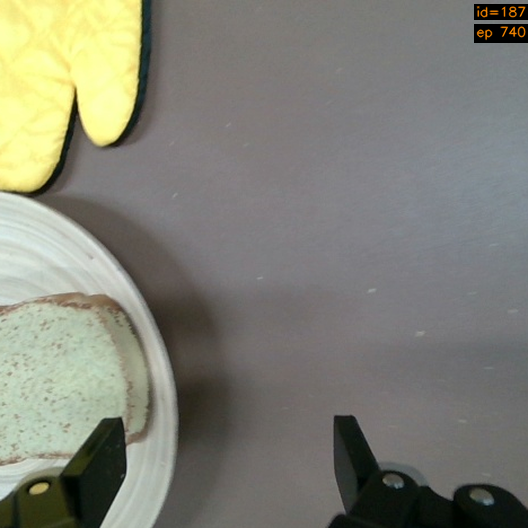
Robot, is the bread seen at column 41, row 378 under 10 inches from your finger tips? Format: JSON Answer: {"answer": true}
